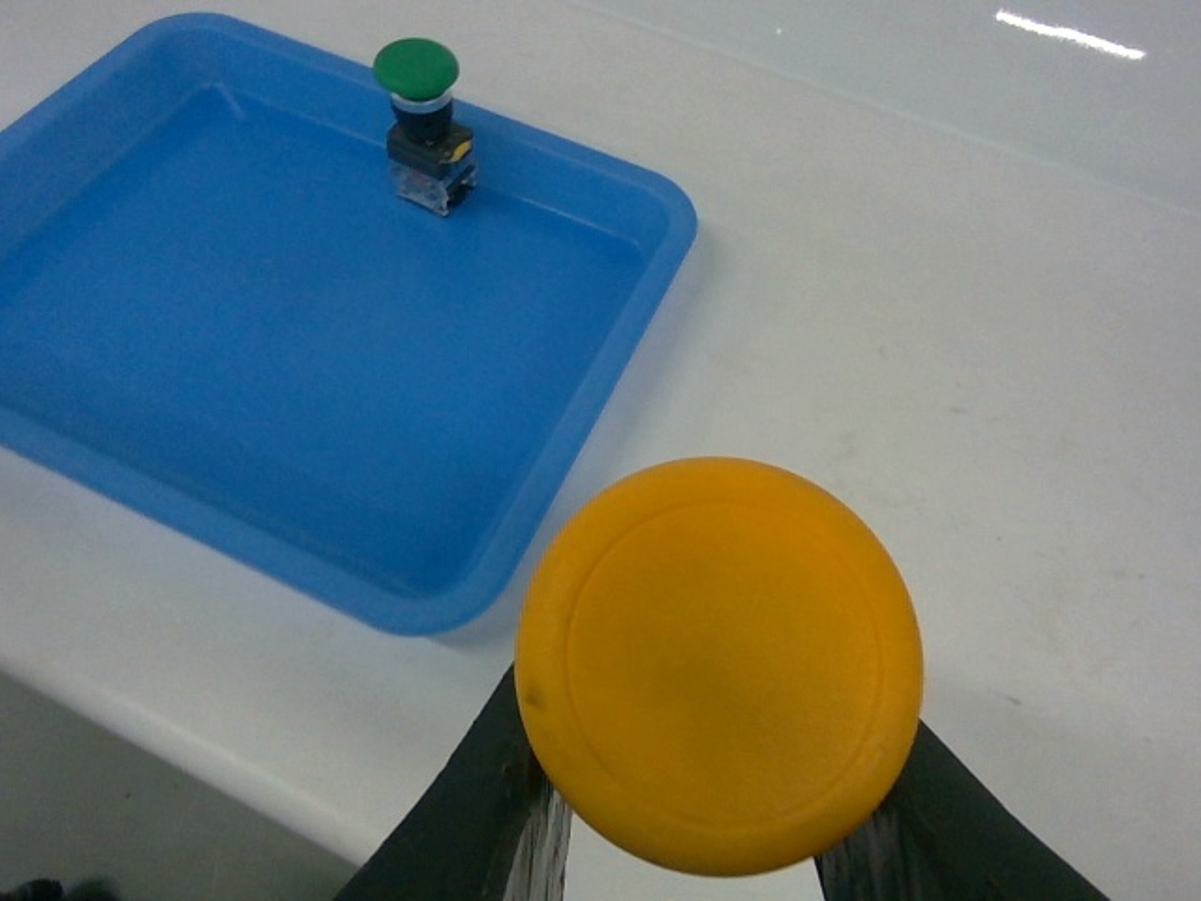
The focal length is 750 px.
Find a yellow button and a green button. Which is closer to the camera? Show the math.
Yellow button: at (719, 646), depth ~ 6.9 cm
Green button: at (415, 66), depth ~ 33.7 cm
Depths: 6.9 < 33.7
Answer: yellow button
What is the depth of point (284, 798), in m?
0.265
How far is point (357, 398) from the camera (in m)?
0.342
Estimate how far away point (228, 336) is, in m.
0.353
